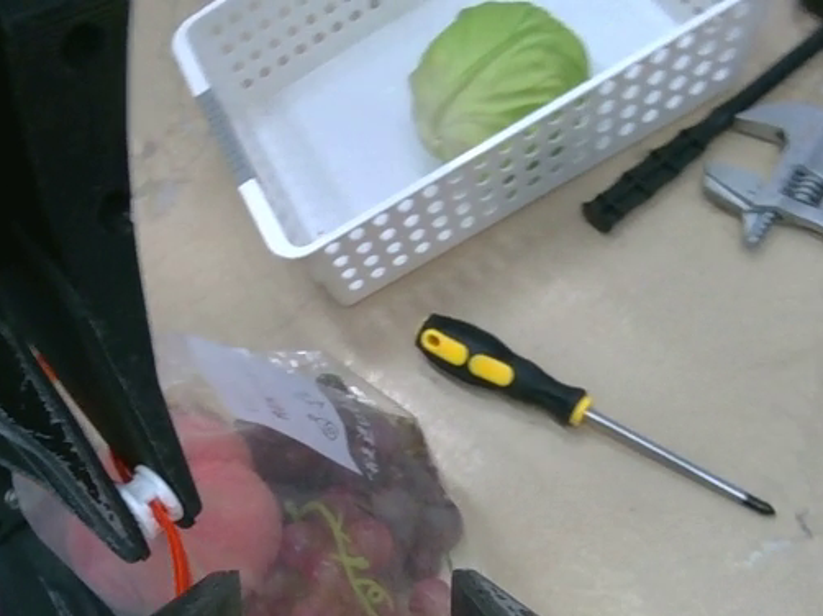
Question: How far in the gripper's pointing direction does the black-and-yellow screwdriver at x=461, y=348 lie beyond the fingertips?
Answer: Around 221 millimeters to go.

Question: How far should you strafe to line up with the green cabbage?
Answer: From here, 87 millimeters right.

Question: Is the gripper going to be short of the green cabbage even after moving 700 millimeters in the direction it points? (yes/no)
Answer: no

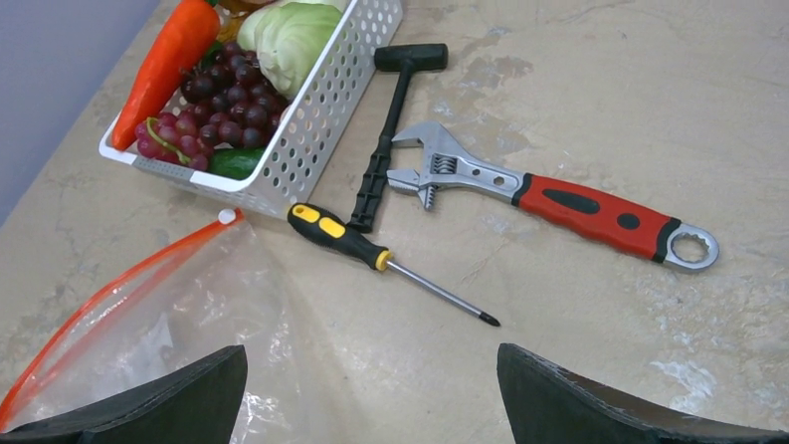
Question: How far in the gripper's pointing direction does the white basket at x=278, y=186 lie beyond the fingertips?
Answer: Around 219 millimeters to go.

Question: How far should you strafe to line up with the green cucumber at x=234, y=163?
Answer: From here, 127 millimeters left.

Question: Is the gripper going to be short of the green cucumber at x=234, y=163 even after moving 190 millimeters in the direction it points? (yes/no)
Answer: yes

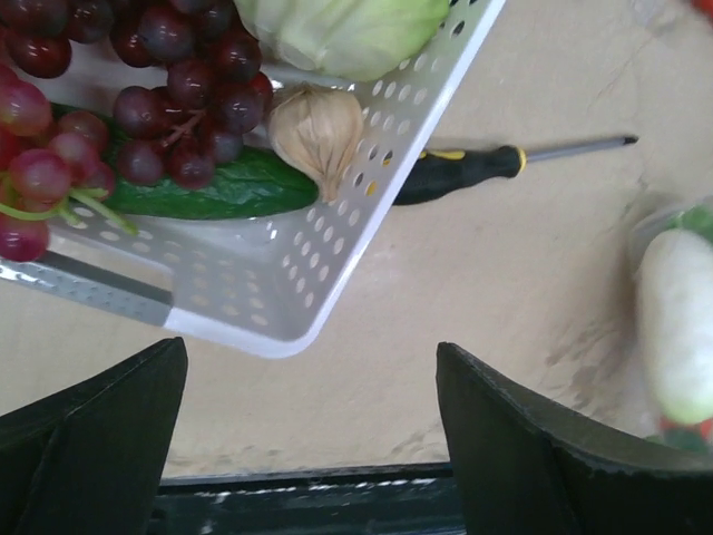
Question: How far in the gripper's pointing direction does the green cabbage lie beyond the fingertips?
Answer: Around 106 millimeters to go.

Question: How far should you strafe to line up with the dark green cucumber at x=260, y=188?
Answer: From here, 29 millimeters left.

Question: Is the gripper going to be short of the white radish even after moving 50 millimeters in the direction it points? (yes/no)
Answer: yes

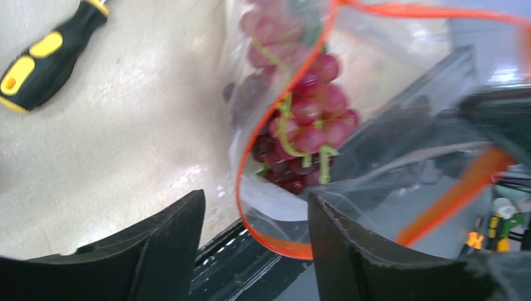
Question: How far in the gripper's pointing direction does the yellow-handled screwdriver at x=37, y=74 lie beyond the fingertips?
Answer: Around 87 millimeters to go.

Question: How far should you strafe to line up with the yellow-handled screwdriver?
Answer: From here, 157 millimeters left.

